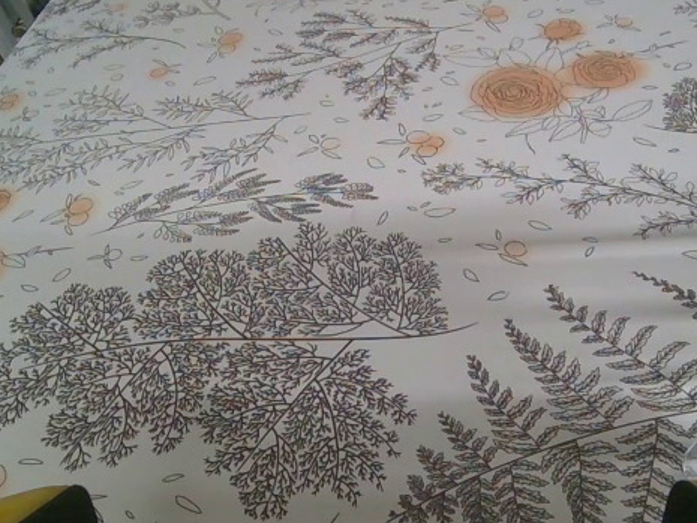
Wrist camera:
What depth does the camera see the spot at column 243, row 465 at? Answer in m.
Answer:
approximately 0.162 m
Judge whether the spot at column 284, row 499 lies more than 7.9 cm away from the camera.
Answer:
yes
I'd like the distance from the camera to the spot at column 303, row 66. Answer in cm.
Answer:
approximately 29.6 cm
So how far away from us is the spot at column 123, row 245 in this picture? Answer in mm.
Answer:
approximately 228 mm
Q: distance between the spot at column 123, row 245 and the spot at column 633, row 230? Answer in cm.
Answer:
approximately 18.8 cm
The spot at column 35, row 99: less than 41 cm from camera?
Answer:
yes
